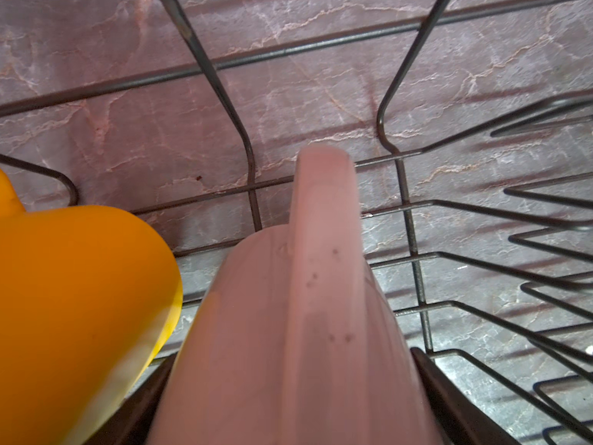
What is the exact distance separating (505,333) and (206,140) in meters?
0.218

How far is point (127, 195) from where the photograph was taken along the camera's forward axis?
6.18 inches

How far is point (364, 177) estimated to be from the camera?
159mm

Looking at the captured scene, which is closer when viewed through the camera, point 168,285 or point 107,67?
point 168,285

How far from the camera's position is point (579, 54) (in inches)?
6.31

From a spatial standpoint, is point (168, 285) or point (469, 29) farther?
point (469, 29)

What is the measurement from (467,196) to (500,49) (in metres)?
0.086

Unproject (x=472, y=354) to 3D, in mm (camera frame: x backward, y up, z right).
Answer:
(-167, -78, 111)

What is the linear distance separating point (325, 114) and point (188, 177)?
0.091 meters

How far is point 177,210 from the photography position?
158 mm

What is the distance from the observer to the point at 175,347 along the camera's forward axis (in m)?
0.161

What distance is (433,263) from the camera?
0.534ft

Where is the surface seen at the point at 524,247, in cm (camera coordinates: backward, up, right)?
(-16.4, -1.4, 14.2)

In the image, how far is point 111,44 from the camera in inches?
6.02

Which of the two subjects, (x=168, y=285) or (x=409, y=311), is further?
(x=409, y=311)

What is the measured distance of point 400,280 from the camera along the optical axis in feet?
0.533

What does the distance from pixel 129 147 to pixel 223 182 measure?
0.199 ft

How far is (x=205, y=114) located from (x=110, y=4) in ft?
0.274

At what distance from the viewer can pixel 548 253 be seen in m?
0.165

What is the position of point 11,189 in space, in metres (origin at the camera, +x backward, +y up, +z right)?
(-0.109, 0.013, -0.122)

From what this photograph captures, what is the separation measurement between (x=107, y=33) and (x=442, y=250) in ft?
0.786
